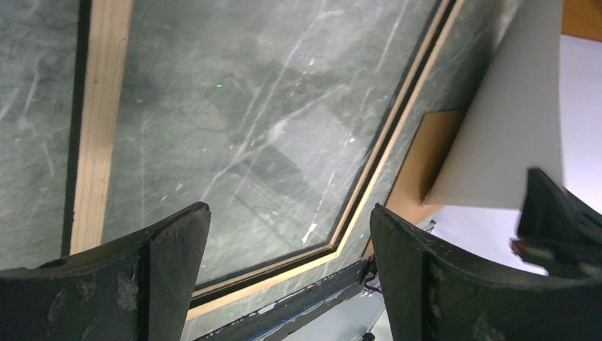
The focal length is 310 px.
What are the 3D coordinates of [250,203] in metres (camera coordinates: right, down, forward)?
(-0.047, 0.029, 0.292)

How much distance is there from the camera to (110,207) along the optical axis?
7.78 inches

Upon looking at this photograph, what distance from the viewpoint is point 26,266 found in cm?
18.0

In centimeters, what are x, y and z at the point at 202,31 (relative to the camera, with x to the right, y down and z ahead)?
(-5.8, -8.4, 18.1)

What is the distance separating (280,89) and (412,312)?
19.5 cm

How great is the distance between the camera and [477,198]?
1.574 feet

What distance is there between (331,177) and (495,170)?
25.4 cm

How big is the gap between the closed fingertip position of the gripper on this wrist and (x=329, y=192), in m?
0.24

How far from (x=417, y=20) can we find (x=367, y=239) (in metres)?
0.38

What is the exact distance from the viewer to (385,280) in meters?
0.12

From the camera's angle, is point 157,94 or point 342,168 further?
point 342,168

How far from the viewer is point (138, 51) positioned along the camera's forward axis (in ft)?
0.54

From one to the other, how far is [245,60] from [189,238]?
0.448 ft

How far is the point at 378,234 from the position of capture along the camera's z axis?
0.431 ft

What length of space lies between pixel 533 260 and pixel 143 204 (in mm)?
375

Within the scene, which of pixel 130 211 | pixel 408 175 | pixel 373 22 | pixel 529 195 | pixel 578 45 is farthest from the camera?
pixel 578 45

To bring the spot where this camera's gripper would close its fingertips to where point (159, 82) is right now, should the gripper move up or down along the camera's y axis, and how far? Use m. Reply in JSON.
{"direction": "up", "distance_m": 0.070}

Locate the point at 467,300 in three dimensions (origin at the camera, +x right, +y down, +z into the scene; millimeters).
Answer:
(34, 26, 62)

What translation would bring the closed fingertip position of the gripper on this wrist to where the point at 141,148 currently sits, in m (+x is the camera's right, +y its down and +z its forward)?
(-0.094, -0.033, 0.043)

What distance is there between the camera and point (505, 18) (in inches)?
19.39

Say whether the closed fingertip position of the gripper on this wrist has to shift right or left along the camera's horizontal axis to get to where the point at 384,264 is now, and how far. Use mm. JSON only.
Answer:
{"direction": "right", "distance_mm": 40}

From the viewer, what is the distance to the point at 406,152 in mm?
491

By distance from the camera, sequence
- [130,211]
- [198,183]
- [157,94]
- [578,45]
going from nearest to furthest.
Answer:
[157,94] < [130,211] < [198,183] < [578,45]

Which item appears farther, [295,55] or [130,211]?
[295,55]

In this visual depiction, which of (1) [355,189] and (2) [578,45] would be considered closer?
(1) [355,189]

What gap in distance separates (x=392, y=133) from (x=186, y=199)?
0.889 feet

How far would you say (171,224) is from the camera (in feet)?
0.35
